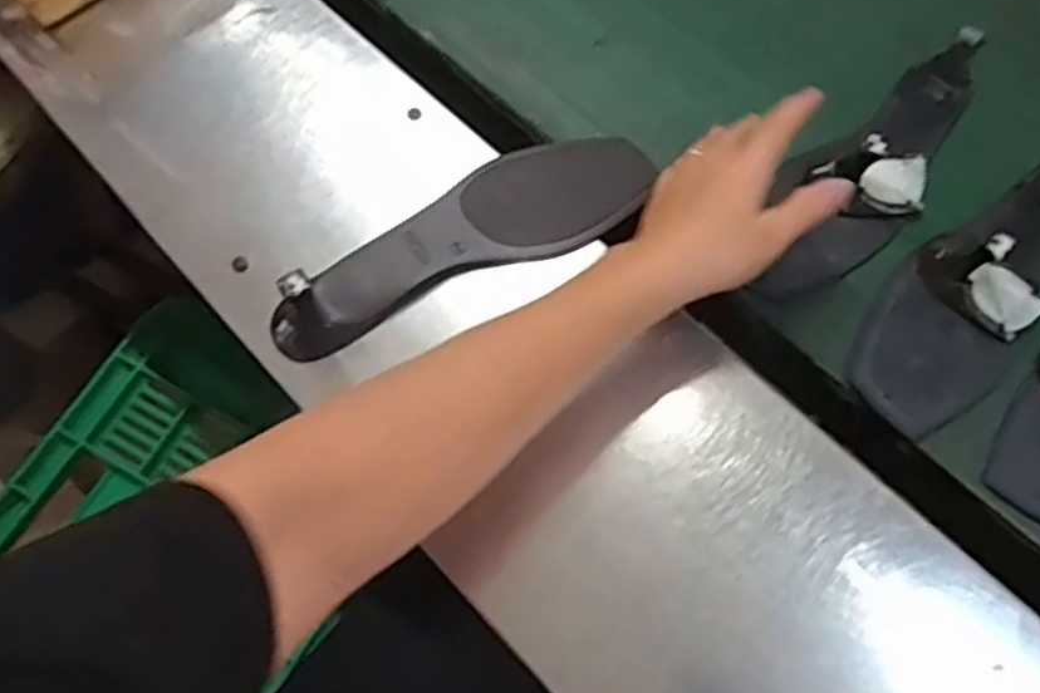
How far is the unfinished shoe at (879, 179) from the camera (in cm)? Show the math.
Edges: (982, 30), (750, 290)
True size parallel to the image plane ≈ 22.4 cm
Apparent size = √((982 - 750)² + (290 - 30)²) = 348 px
Focal length ≈ 850 px
Depth = focal length × true size / apparent size = 850 × 22.4 / 348 = 54.7 cm
